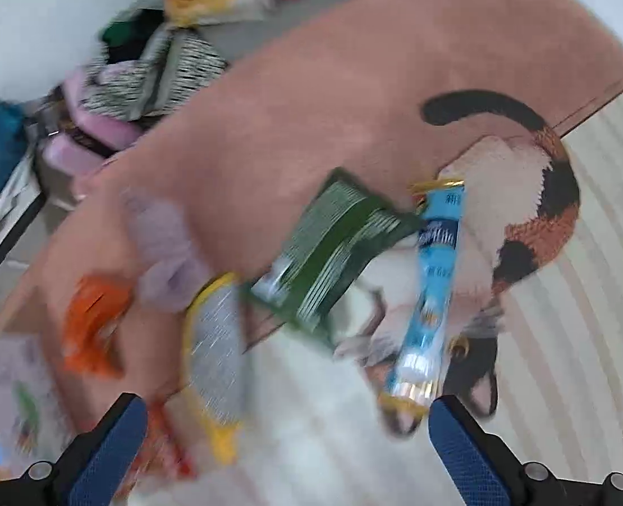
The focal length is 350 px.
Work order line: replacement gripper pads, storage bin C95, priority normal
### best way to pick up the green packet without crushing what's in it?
Pinch it gently by a sealed end

### depth from camera for the surface at [156, 397]
No need to be exact.
11 inches.

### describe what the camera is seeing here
A gripper is over pink and cream striped fabric with a cat picture on it, with a green packet, a slim blue packet and several other small items lying around.

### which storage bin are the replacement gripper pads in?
C95

### distance from camera to the point near [520, 187]? No need to be exact.
10 inches.

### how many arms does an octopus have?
Eight

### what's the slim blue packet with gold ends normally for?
Holding a single portion of a product

